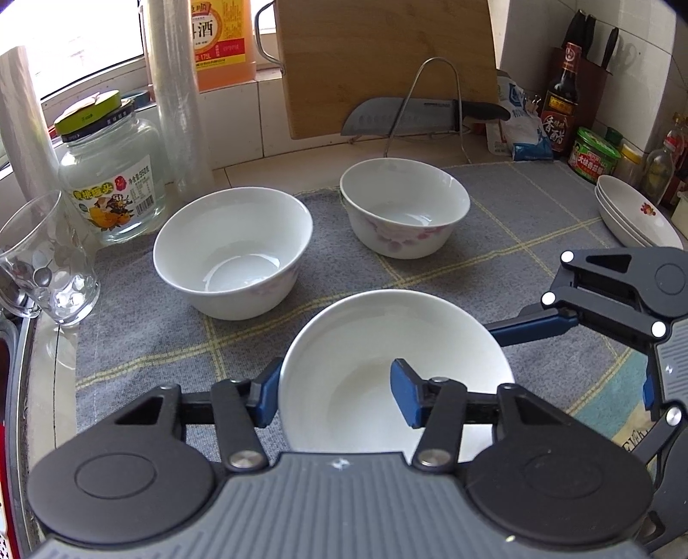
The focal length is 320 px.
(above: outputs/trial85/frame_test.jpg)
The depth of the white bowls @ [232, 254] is 251 mm.
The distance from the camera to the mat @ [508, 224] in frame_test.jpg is 317 mm.
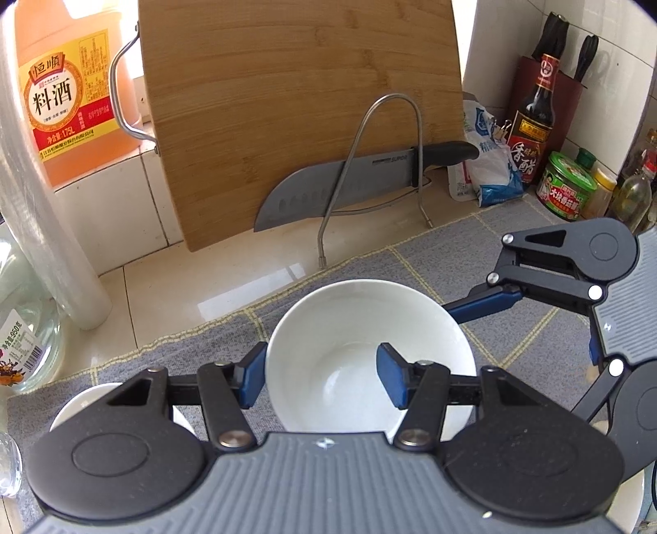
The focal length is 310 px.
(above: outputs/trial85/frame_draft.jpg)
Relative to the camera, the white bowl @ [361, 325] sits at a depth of 184 mm.
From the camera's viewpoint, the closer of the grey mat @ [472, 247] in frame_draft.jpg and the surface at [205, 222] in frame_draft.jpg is the surface at [205, 222] in frame_draft.jpg.
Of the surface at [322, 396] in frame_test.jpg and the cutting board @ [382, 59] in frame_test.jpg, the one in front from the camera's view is the surface at [322, 396] in frame_test.jpg.
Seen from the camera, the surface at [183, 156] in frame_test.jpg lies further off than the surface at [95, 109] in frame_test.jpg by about 108 mm.
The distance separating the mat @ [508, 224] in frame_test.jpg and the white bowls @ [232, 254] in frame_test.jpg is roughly 285 mm.
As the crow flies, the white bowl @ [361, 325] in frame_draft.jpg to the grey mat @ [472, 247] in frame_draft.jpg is 208 mm.
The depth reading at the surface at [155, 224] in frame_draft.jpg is 268 mm.
